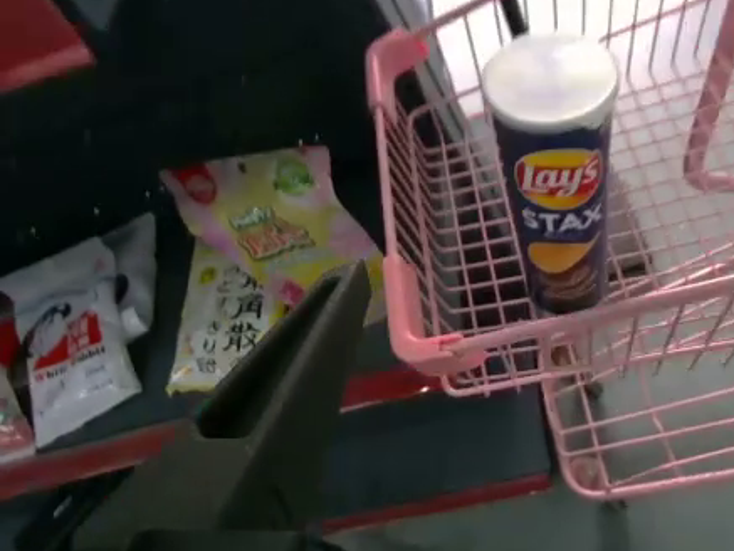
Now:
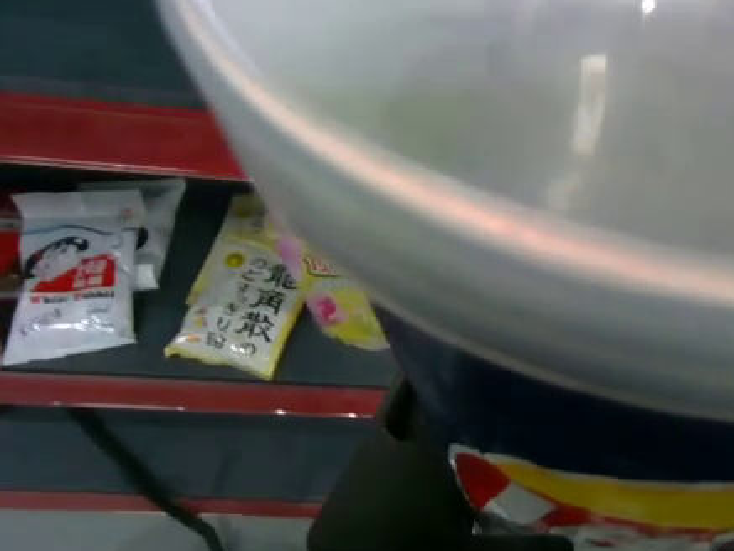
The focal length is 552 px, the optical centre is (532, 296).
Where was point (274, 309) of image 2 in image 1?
[256, 314]
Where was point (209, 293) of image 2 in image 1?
[190, 318]
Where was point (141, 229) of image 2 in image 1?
[119, 276]
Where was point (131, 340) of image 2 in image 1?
[136, 390]
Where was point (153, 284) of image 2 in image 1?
[142, 328]
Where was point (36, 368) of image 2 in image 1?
[65, 444]
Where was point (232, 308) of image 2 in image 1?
[215, 326]
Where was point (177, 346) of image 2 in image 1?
[175, 383]
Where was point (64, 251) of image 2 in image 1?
[51, 321]
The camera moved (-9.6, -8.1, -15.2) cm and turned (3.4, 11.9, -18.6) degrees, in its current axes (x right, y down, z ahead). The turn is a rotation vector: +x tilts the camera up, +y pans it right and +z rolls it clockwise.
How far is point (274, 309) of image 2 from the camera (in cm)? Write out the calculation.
Match in image 1: (256, 314)
Lens distortion: small
With the camera's turn undone = (256, 314) rotated by (-3.4, -11.9, 18.6) degrees = (101, 229)
Disparity in x = 101 − 274 = -173 px
Pixels from centre = 101 − 532 = -431 px
Depth = (focal length × move right − pixels from centre × move ahead) / disparity = (552 × (-9.6) − (-431) × (-15.2)) / (-173) = (-5299.2 − 6551.2) / (-173) = -11850.4 / (-173) = 68.5 cm
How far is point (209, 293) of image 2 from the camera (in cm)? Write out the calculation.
Match in image 1: (190, 318)
Lens distortion: small
With the camera's turn undone = (190, 318) rotated by (-3.4, -11.9, 18.6) degrees = (16, 207)
Disparity in x = 16 − 209 = -193 px
Pixels from centre = 16 − 532 = -516 px
Depth = (focal length × move right − pixels from centre × move ahead) / disparity = (552 × (-9.6) − (-516) × (-15.2)) / (-193) = (-5299.2 − 7843.2) / (-193) = -13142.4 / (-193) = 68.1 cm
